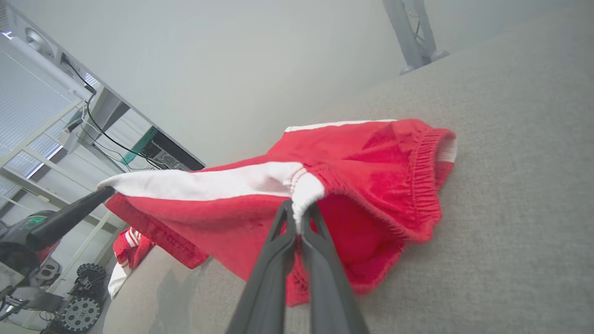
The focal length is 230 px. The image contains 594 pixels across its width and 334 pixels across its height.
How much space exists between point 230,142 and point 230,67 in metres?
0.337

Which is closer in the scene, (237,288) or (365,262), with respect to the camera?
(365,262)

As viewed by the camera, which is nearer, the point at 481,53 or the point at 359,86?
the point at 481,53

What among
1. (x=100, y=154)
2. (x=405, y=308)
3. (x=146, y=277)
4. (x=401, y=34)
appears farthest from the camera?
(x=100, y=154)

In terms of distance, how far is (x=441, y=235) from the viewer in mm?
158

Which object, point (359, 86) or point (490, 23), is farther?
point (359, 86)

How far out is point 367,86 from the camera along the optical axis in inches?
25.31

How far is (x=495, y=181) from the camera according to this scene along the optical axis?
158 millimetres

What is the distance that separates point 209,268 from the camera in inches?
12.20

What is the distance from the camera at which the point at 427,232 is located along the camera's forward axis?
14.9cm

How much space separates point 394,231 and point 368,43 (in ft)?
1.887

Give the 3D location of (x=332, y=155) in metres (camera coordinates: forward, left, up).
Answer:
(0.266, -0.042, 0.035)

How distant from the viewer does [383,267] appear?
6.05 inches

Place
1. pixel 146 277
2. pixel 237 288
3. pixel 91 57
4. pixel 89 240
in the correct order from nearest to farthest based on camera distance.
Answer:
pixel 237 288 → pixel 146 277 → pixel 91 57 → pixel 89 240

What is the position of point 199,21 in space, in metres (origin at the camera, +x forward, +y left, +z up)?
(0.630, 0.272, 0.461)

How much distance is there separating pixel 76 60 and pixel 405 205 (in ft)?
4.049

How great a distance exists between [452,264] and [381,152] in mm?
107

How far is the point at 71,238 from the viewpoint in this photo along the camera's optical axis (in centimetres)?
188.5

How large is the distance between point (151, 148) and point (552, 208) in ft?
6.044

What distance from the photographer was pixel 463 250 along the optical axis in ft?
0.475

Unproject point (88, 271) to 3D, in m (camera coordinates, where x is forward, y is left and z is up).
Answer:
(1.701, 1.597, -0.663)

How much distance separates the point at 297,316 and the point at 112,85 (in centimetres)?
114.1

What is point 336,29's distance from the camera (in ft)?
1.832
